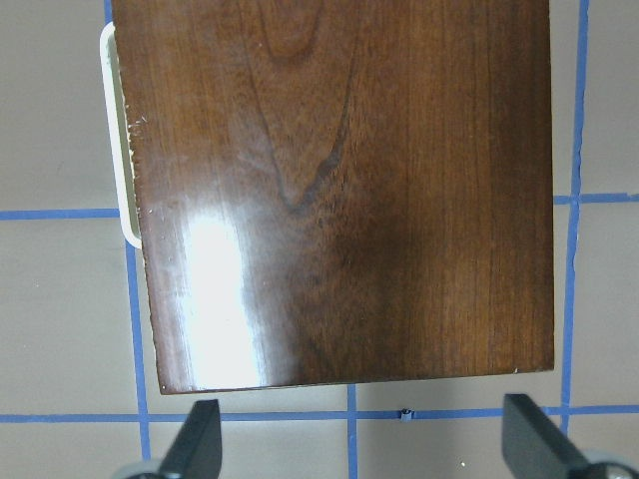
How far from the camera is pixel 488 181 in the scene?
0.929 feet

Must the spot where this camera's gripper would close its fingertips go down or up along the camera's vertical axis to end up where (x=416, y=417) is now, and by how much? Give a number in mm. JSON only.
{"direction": "down", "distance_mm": 144}

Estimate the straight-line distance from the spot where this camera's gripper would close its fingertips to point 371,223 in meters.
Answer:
0.146

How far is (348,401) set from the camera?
528 millimetres

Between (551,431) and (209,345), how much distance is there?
22.4cm

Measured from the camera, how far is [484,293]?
293 millimetres

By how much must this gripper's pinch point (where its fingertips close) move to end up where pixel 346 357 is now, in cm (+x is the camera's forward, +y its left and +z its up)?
(13.9, -0.4, -1.8)

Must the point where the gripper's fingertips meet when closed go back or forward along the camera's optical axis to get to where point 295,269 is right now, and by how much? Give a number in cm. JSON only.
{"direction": "forward", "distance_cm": 13.3}

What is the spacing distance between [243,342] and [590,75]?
1.458ft

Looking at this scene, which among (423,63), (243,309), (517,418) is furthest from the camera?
(243,309)

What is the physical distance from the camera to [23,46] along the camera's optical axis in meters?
0.484

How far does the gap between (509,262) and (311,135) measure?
147 mm

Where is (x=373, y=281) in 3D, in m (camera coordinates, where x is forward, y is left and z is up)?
(0.293, -0.033, -0.026)

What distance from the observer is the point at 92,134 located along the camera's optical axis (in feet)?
1.623

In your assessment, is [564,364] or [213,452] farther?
[564,364]

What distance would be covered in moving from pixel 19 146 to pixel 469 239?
0.480m

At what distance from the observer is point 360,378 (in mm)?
301

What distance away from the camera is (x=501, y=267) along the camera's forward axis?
29.0 centimetres

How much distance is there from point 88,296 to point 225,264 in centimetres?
30.6

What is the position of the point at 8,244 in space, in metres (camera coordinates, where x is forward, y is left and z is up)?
(0.513, 0.349, -0.004)

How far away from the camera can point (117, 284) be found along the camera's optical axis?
0.516 meters

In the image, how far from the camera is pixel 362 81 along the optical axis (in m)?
0.277

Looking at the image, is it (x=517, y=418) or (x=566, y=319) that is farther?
(x=566, y=319)

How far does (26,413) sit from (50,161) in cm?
29.6

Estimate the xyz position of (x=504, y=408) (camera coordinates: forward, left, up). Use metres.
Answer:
(0.145, -0.057, -0.052)

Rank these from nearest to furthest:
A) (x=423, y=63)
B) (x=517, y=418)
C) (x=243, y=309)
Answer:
(x=517, y=418)
(x=423, y=63)
(x=243, y=309)

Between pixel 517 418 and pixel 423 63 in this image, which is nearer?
pixel 517 418
